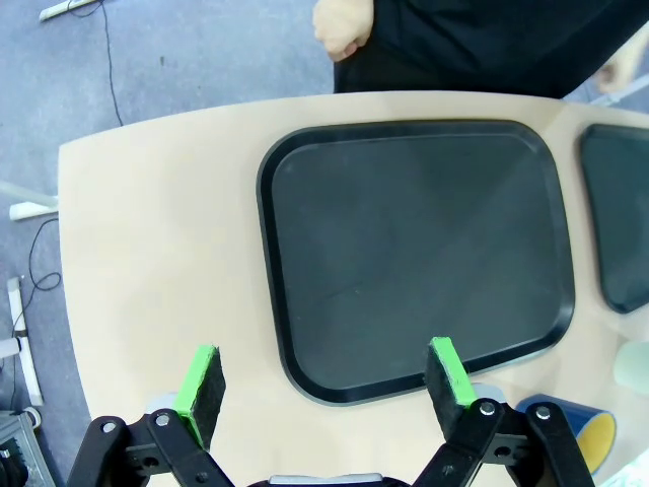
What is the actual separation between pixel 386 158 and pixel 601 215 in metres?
0.32

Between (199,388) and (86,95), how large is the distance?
1.52m

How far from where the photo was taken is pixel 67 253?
1.028ft

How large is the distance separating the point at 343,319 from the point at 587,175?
0.37 metres

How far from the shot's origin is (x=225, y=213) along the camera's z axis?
1.106 feet

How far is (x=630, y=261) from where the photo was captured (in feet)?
1.30

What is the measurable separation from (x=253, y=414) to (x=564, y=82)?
0.56m

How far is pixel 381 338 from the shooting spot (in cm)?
34.5

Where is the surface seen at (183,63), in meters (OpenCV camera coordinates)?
(-0.532, -0.704, 1.196)

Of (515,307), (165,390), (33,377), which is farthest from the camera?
(33,377)

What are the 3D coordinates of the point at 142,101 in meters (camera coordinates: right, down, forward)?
(-0.671, -0.547, 1.170)

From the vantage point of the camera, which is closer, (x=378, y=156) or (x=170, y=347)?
(x=170, y=347)

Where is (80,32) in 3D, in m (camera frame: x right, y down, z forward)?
(-1.070, -0.954, 1.154)

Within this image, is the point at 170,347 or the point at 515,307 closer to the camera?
the point at 170,347

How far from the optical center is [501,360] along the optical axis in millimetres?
351

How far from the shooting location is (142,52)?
3.872ft

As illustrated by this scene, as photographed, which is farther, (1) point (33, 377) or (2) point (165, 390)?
(1) point (33, 377)

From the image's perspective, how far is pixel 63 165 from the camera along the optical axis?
1.040ft

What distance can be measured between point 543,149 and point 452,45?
0.17 m

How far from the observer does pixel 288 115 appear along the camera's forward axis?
1.150ft

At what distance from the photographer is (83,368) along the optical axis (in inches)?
12.13

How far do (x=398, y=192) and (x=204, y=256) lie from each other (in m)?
0.20

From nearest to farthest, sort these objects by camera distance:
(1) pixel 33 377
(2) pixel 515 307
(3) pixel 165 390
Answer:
(3) pixel 165 390
(2) pixel 515 307
(1) pixel 33 377
